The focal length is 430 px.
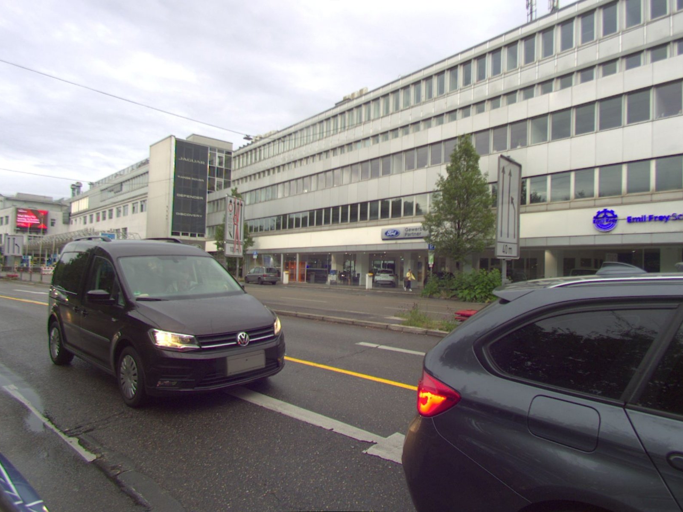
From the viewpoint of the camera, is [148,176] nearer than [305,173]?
No

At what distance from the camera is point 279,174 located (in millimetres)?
54036

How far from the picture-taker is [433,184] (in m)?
30.7

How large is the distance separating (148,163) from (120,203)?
12.3 m

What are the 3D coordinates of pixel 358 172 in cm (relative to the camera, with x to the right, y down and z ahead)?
(148, -707, 3719)

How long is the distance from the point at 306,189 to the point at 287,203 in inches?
164

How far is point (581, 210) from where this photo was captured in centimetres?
2315

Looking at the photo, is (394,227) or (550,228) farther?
(394,227)

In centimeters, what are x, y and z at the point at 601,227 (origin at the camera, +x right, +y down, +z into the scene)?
(1350, -146, 2222)

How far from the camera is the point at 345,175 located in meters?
39.6

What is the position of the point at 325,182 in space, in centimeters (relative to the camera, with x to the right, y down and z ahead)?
(-154, -692, 4109)

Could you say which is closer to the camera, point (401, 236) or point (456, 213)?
point (456, 213)

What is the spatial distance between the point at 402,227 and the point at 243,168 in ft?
121

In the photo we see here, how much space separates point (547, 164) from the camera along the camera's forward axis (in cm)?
2463

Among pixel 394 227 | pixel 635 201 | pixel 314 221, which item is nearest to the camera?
pixel 635 201

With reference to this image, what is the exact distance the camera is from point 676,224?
19984mm

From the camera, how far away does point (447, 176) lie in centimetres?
2993

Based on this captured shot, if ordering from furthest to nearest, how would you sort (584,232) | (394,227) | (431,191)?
(394,227) > (431,191) > (584,232)

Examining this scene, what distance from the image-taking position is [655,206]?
812 inches

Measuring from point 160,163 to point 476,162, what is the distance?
162ft

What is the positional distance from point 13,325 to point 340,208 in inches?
1206

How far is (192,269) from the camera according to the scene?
6.37m

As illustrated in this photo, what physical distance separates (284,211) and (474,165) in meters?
24.8
